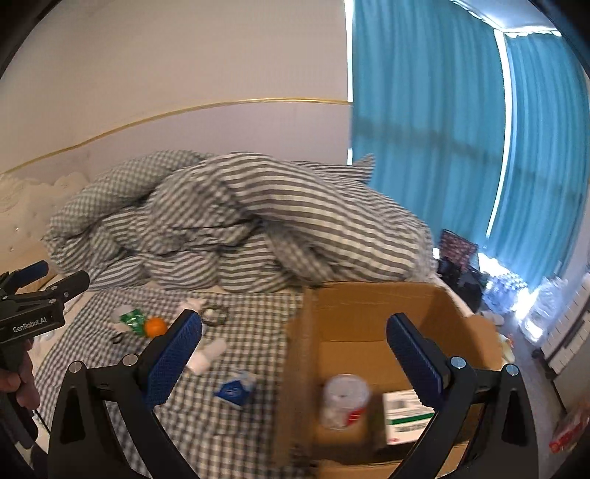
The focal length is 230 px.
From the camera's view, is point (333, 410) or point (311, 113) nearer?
point (333, 410)

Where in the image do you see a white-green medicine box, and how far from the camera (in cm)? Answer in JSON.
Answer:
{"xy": [405, 410], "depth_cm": 20.8}

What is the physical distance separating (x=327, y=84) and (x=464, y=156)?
120.1 centimetres

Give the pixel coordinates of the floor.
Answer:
(527, 361)

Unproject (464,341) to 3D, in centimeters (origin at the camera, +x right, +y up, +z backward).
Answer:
(25.3, -14.1, -25.0)

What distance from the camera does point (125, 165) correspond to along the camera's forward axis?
0.51 meters

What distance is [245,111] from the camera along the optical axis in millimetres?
1135

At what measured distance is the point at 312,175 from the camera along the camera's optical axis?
0.43m

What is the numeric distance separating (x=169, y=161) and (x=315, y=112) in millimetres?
928

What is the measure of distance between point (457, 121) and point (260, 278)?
1.78 m

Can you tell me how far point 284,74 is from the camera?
40.82 inches

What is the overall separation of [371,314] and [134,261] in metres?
0.65

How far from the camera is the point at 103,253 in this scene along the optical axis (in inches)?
21.15

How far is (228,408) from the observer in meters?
0.31

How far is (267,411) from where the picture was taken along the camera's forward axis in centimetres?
30.9

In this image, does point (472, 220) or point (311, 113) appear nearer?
point (311, 113)

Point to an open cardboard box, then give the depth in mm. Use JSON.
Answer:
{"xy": [368, 306], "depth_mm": 383}

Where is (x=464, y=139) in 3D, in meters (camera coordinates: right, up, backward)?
(1.314, 0.840, -1.262)

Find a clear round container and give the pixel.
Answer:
[344,399]

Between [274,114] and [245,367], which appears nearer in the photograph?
[245,367]

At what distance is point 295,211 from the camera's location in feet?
1.29
